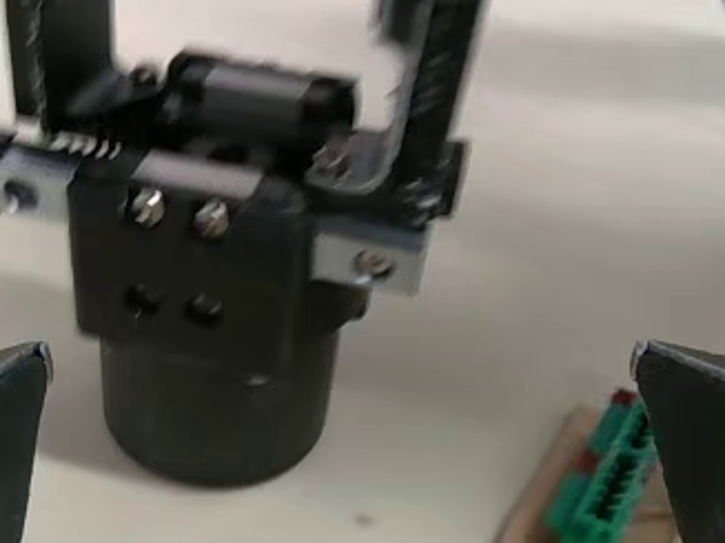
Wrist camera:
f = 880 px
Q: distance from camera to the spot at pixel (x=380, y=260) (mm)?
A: Approximately 132 millimeters
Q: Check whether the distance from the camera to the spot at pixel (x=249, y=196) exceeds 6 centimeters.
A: Yes
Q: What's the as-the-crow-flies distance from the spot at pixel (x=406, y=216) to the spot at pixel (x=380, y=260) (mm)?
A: Approximately 8 millimeters
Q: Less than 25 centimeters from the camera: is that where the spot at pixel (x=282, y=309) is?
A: Yes
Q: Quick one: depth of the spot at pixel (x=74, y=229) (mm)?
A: Approximately 129 millimeters
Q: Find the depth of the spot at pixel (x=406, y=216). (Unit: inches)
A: Approximately 5.2 inches
